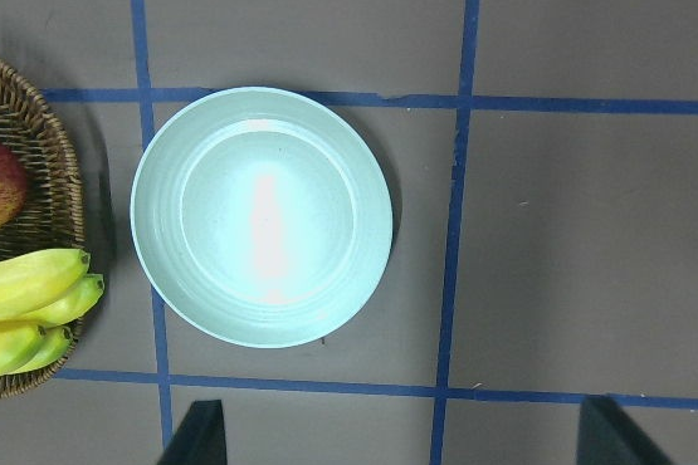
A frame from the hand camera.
What would you say the width of the plate is?
a) 195 millimetres
b) 391 millimetres
c) 1571 millimetres
d) 784 millimetres
a)
Compute the depth of the plate in camera coordinates.
a) 457 millimetres
b) 784 millimetres
a)
